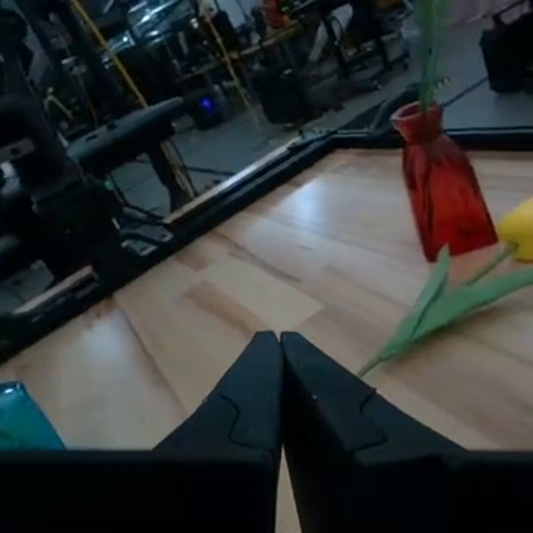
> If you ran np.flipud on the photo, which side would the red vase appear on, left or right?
Right.
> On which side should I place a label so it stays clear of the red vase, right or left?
Left.
